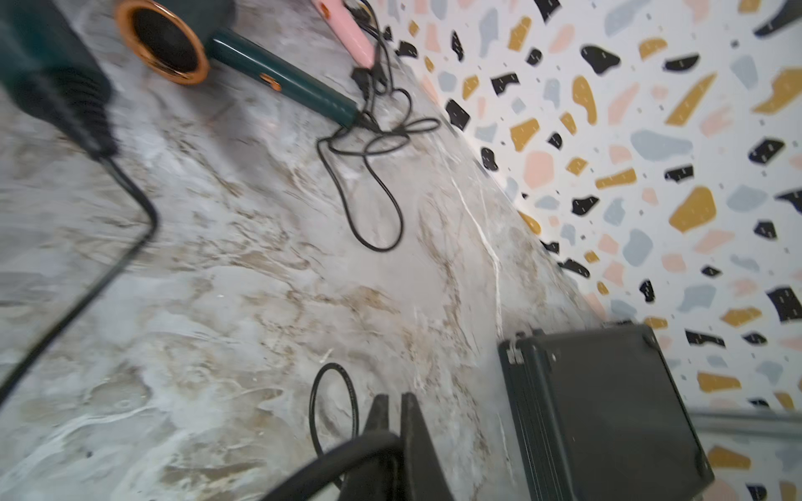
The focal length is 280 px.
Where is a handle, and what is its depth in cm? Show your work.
Location: (229, 47)
Endpoints: (277, 91), (290, 64)
Size in pixels = √((290 - 277)² + (91 - 64)²) = 30 px
Physical size ≈ 3.3 cm
Depth = focal length × physical size / size in pixels = 280 × 3.3 / 30 = 30.8 cm
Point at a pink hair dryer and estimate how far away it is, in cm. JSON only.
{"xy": [360, 51], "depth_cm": 43.5}
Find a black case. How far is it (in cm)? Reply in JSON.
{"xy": [608, 441], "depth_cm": 31.9}
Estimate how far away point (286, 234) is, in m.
0.30
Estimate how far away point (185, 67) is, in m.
0.30
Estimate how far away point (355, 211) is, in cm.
35.4
